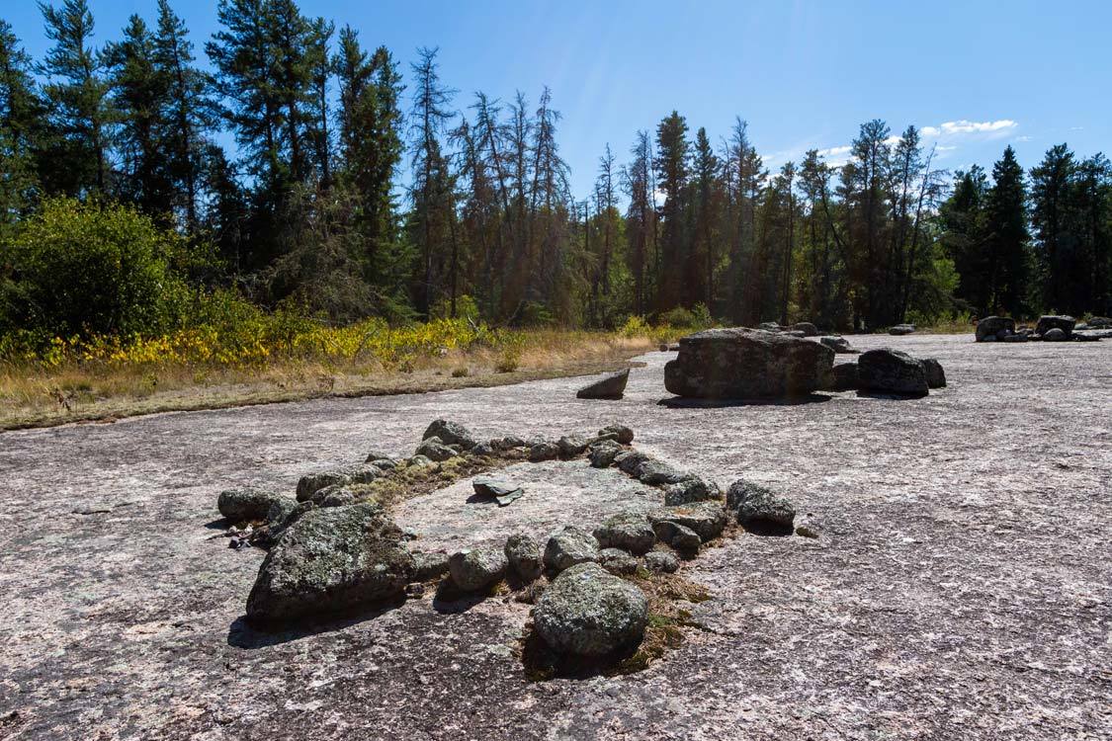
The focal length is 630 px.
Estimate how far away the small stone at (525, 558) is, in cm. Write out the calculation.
Edges: (523, 533), (523, 582)
Physical span ≈ 19.7 cm
Span in the image = 582 − 533 = 49 px
Distance = focal length × physical span / span in the image = 630 × 19.7 / 49 = 253.3 cm
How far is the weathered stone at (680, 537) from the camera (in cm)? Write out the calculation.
Edges: (652, 523), (700, 548)
Physical span ≈ 23.8 cm
Span in the image = √((700 − 652)² + (548 − 523)²) = 54 px
Distance = focal length × physical span / span in the image = 630 × 23.8 / 54 = 277.7 cm
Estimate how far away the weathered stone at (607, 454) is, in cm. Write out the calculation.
Edges: (590, 450), (622, 450)
Physical span ≈ 21.8 cm
Span in the image = 622 − 590 = 32 px
Distance = focal length × physical span / span in the image = 630 × 21.8 / 32 = 429.2 cm
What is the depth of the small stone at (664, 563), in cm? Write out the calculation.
Edges: (644, 558), (679, 564)
Physical span ≈ 14.5 cm
Span in the image = √((679 − 644)² + (564 − 558)²) = 36 px
Distance = focal length × physical span / span in the image = 630 × 14.5 / 36 = 253.8 cm
